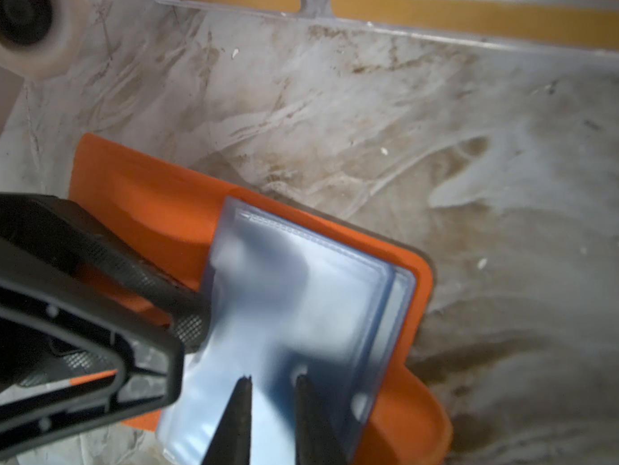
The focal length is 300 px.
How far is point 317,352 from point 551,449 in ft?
0.193

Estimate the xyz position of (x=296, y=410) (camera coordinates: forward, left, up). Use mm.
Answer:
(84, 4, -45)

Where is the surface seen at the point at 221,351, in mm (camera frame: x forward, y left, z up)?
(110, 33, -41)

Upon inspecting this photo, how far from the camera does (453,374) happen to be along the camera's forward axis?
0.089 metres

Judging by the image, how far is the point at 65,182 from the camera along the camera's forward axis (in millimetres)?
171

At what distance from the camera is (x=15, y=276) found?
6.0 cm

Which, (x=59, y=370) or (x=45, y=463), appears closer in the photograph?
(x=59, y=370)

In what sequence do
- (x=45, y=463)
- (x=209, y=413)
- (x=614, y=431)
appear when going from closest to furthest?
(x=614, y=431), (x=209, y=413), (x=45, y=463)

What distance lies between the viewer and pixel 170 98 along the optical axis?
136mm

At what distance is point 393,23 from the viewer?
0.096 metres

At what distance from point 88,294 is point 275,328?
5.6cm

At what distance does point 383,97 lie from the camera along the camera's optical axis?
99 mm

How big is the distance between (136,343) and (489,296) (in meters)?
0.091

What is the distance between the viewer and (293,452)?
10.0cm

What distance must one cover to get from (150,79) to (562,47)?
0.160m

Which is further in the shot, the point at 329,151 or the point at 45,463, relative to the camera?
the point at 45,463

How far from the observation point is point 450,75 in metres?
0.092

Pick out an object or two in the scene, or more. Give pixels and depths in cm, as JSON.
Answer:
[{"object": "blue sleeves", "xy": [305, 290], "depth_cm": 9.9}]
